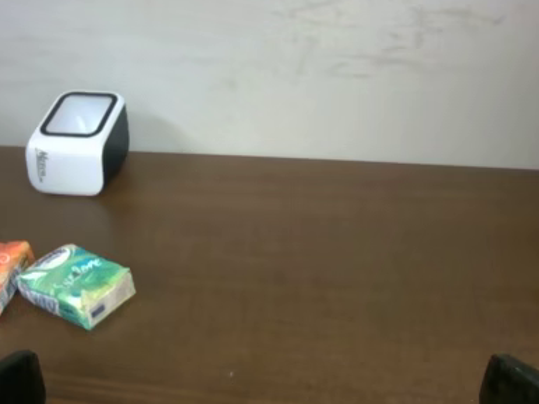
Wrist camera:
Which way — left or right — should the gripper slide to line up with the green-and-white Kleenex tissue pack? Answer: left
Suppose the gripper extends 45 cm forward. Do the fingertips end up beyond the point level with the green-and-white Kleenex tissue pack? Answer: yes
